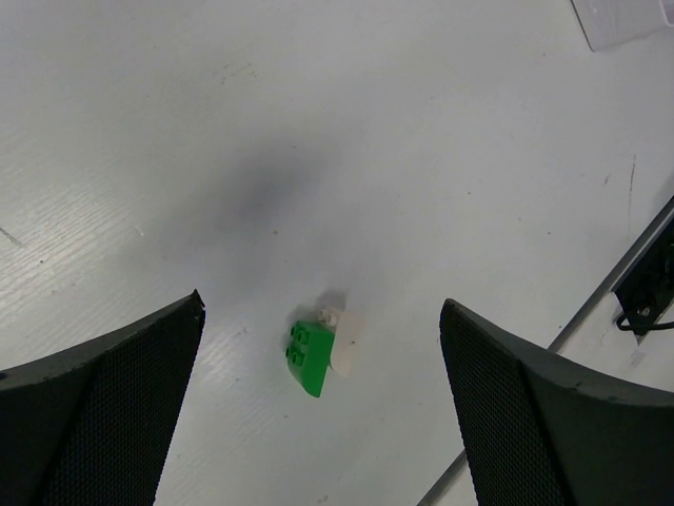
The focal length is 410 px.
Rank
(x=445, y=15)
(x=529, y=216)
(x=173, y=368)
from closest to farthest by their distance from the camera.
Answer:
(x=173, y=368), (x=445, y=15), (x=529, y=216)

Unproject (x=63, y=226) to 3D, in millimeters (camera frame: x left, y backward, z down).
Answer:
(166, -250, -18)

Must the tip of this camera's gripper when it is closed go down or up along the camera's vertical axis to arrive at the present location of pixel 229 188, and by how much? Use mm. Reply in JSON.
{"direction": "up", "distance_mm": 65}

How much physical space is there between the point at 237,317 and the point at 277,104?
0.156 metres

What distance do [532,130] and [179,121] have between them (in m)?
0.325

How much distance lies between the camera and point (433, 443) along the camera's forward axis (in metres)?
0.381

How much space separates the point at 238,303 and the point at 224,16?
0.198 metres

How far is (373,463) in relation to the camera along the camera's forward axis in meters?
0.355

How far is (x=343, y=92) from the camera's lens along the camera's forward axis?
0.317 metres

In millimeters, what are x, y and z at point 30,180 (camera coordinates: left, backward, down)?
(181, -241, -44)

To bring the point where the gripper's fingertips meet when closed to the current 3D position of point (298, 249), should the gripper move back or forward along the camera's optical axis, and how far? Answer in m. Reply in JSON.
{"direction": "forward", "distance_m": 0.163}

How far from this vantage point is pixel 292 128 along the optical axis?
0.303 m

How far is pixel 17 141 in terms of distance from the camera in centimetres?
23.7

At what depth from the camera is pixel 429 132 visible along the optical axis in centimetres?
35.2

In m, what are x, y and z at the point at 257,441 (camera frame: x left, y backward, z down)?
(0.059, -0.311, 0.141)

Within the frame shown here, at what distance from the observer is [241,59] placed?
0.933 feet

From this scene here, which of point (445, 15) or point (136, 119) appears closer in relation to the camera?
point (136, 119)

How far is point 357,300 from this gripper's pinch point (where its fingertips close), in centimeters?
19.0

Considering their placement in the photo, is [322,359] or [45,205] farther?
[322,359]

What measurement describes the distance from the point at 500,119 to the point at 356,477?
0.346 m

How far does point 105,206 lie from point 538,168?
1.254ft

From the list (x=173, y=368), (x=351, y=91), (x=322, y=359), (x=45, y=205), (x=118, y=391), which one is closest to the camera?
(x=118, y=391)

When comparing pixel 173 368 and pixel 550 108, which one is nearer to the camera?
pixel 173 368

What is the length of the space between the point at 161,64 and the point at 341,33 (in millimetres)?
135

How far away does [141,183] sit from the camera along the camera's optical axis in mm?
265

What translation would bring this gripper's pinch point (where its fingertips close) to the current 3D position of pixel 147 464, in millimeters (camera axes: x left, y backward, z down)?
(43, 42, 37)

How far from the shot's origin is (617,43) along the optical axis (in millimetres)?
404
